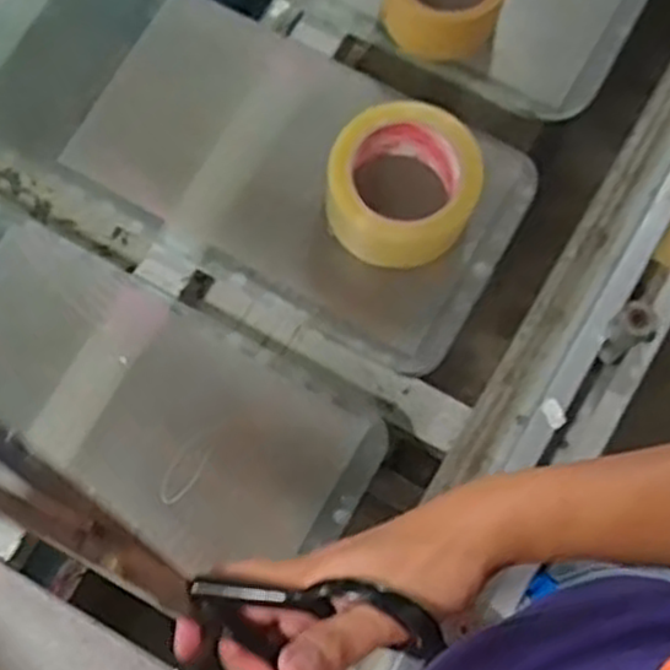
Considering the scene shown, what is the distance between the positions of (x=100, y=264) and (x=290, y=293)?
14.3cm

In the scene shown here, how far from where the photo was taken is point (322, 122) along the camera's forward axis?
711mm

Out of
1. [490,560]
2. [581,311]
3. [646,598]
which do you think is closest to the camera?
[490,560]

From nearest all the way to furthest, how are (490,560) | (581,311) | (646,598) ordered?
(490,560) → (646,598) → (581,311)

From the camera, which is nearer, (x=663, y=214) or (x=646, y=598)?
(x=646, y=598)

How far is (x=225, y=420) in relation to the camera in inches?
25.51

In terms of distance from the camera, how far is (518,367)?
661mm

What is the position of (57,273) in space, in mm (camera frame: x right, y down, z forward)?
(-205, -46, 661)

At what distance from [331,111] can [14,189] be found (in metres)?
0.262

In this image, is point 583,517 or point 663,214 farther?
point 663,214

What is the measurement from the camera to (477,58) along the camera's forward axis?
0.742m

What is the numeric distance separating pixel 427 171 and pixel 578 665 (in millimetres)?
410

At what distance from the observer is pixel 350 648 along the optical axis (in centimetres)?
34.6

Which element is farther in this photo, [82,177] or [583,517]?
[82,177]

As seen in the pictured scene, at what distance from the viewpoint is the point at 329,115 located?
2.329ft

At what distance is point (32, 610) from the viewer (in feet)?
1.973

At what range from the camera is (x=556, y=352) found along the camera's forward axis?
2.165ft

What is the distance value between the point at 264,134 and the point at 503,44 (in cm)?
19.1

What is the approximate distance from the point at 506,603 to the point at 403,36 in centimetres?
42.2

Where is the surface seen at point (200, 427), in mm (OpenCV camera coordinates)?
(-97, 67, 646)

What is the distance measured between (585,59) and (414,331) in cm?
24.0

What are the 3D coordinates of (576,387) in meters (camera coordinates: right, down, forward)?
(0.167, 0.037, 0.651)

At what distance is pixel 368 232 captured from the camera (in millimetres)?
646
